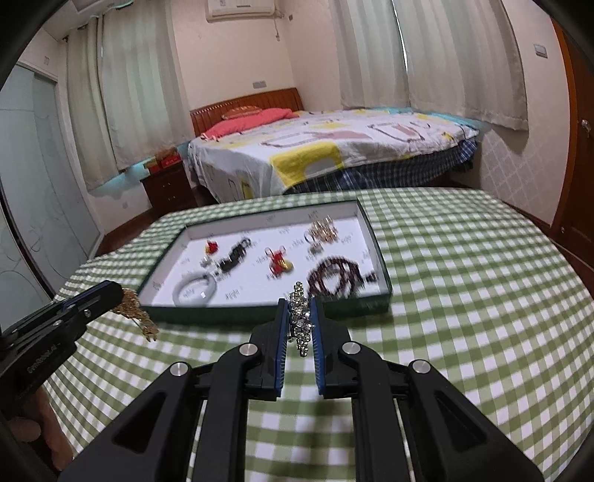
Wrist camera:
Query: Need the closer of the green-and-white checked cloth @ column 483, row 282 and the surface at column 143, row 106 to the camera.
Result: the green-and-white checked cloth @ column 483, row 282
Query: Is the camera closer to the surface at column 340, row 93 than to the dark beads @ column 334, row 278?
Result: no
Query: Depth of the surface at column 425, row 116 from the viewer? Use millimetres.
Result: 1184mm
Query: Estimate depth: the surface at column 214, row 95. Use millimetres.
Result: 2006mm
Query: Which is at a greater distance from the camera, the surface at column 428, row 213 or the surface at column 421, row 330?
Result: the surface at column 428, row 213
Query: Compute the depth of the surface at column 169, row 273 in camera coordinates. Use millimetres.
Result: 341mm
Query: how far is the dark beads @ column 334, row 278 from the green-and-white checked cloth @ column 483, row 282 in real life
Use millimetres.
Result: 194mm
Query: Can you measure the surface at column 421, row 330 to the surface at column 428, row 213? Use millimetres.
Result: 249mm
